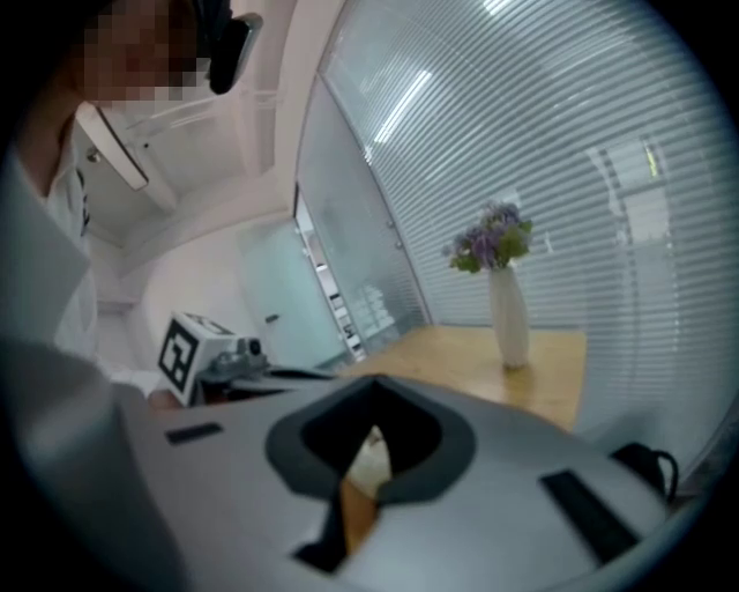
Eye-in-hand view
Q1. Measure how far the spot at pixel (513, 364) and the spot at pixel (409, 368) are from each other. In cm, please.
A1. The spot at pixel (409, 368) lies at a distance from the spot at pixel (513, 364) of about 26.5 centimetres.

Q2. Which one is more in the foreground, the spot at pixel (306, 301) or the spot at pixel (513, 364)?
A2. Of the two, the spot at pixel (306, 301) and the spot at pixel (513, 364), the one nearest the camera is the spot at pixel (513, 364).

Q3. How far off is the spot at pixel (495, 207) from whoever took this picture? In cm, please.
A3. The distance from the camera to the spot at pixel (495, 207) comes out to 25.0 centimetres.

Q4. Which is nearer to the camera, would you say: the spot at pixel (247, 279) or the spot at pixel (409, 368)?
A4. In this photo, of the spot at pixel (247, 279) and the spot at pixel (409, 368), the one closer to the camera is the spot at pixel (409, 368).

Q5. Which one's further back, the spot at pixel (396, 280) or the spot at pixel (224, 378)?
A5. Between the spot at pixel (396, 280) and the spot at pixel (224, 378), the one lying at greater depth is the spot at pixel (396, 280).

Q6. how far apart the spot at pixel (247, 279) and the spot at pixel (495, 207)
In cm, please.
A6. Straight-line distance, the spot at pixel (247, 279) to the spot at pixel (495, 207): 266.0 centimetres.

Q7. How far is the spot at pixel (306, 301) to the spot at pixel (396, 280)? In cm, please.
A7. A string stretched from the spot at pixel (306, 301) to the spot at pixel (396, 280) would measure 186.5 centimetres.

